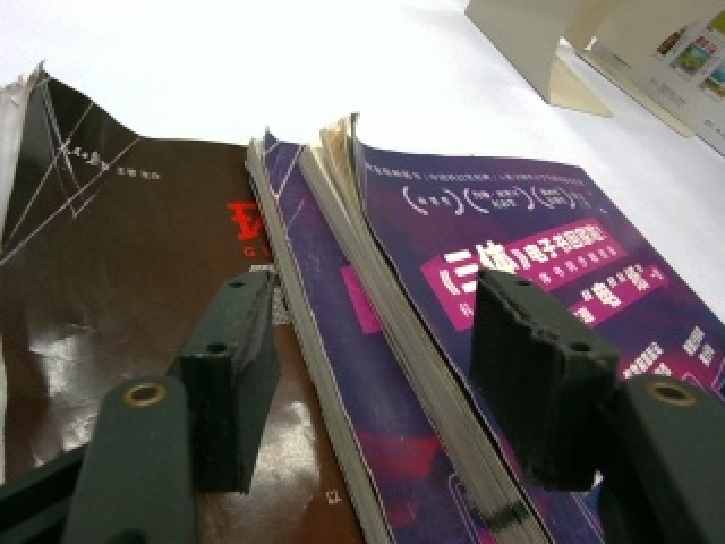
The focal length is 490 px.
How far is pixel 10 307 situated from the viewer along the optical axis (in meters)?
0.105

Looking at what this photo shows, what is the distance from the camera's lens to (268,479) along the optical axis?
0.376ft

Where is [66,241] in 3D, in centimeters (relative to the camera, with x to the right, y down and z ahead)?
(-7.7, -0.8, 12.4)

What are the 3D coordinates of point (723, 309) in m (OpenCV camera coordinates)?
(0.195, 0.020, 0.275)

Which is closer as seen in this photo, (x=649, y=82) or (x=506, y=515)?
(x=506, y=515)

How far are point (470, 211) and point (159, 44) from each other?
0.508 feet

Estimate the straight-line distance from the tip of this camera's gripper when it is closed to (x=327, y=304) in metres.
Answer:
0.032

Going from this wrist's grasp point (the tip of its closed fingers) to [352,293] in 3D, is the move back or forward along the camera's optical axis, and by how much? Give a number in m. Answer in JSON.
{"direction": "forward", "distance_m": 0.037}

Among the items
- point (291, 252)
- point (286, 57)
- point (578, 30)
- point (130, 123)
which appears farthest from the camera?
point (578, 30)

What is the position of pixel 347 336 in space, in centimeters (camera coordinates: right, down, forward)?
(-0.4, 1.8, 14.0)

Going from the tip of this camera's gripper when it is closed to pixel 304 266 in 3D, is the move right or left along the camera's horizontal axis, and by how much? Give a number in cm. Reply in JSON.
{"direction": "left", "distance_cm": 2.1}

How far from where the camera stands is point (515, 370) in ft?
0.276

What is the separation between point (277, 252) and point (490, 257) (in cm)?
7.8

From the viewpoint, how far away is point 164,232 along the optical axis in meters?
0.145

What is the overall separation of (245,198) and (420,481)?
0.107 meters

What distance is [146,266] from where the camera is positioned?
0.134m

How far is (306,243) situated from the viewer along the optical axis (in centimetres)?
15.4

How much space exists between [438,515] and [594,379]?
0.216 feet

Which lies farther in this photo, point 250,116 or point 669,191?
point 669,191

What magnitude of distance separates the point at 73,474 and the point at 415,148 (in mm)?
216

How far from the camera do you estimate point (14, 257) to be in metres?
0.112

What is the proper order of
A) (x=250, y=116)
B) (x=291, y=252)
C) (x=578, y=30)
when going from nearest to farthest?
(x=291, y=252) → (x=250, y=116) → (x=578, y=30)

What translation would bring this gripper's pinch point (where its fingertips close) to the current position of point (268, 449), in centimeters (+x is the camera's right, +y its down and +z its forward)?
(-2.6, 3.6, 0.5)

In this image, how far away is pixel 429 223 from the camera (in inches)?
6.97

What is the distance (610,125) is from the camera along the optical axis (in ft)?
1.312

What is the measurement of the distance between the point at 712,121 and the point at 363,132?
1.337 ft

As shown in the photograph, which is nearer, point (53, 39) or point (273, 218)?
point (273, 218)
